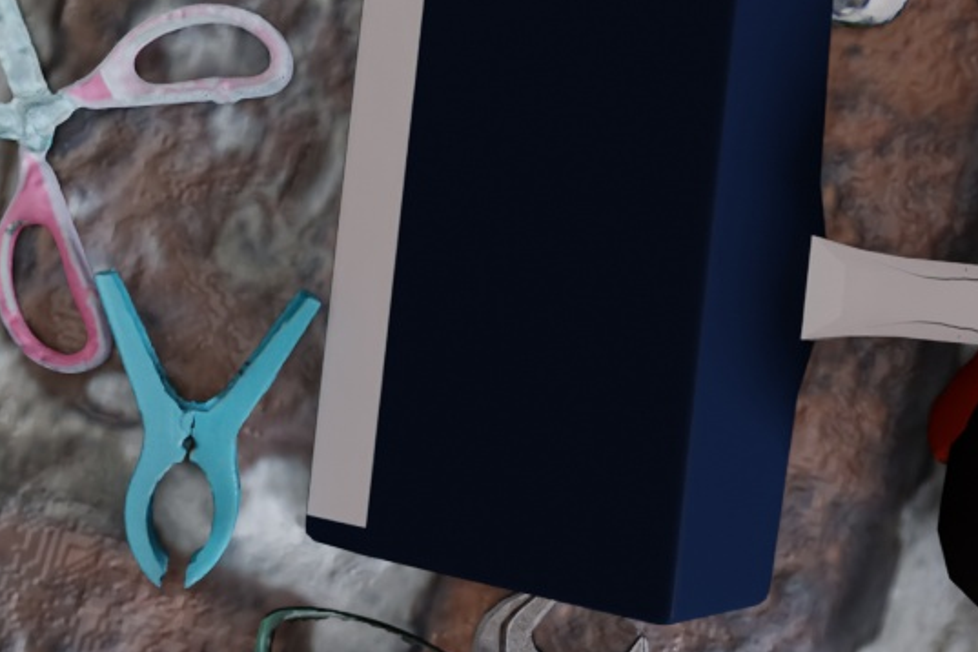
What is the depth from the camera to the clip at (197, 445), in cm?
62.7
